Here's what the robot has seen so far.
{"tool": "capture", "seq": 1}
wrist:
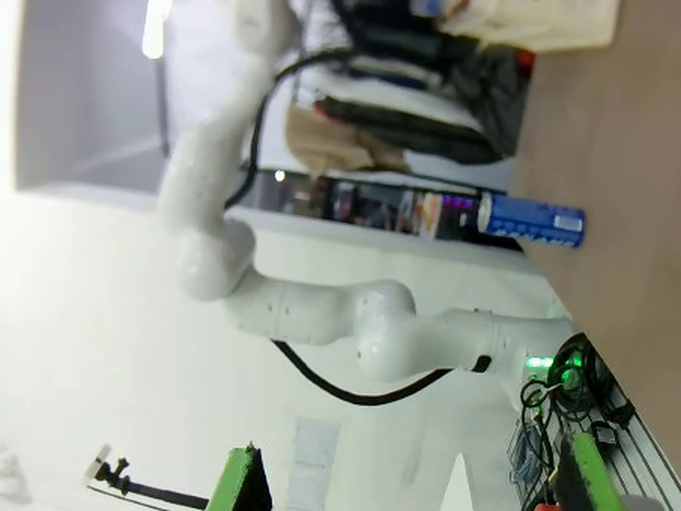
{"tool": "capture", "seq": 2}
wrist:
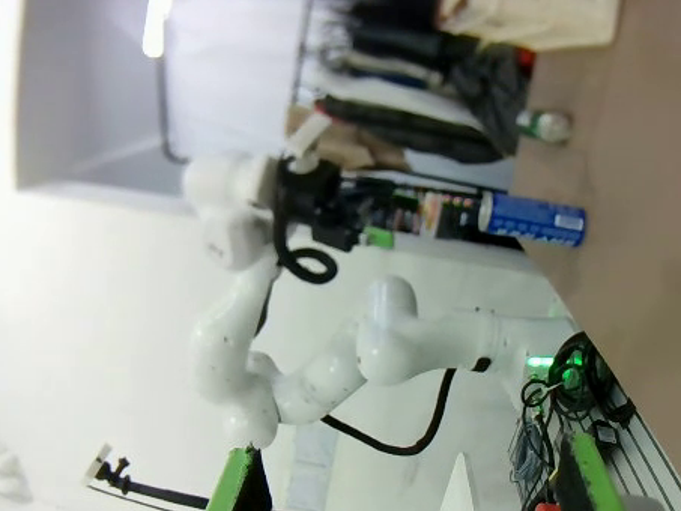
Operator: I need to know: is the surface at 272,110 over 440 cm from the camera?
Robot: Nope
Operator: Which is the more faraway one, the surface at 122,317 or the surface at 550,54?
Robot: The surface at 122,317
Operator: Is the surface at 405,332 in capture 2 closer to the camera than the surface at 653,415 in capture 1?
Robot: Nope
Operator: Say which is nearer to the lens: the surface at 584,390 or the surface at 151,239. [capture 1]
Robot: The surface at 584,390
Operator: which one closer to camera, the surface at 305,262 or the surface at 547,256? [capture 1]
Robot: The surface at 547,256
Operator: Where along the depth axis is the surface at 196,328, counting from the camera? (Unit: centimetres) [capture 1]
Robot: Around 176 cm
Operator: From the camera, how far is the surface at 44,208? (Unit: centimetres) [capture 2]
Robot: Around 175 cm
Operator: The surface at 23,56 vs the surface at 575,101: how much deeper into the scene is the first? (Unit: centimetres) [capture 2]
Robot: Around 95 cm
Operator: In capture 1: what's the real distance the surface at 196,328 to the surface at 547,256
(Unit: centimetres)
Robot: Around 128 cm
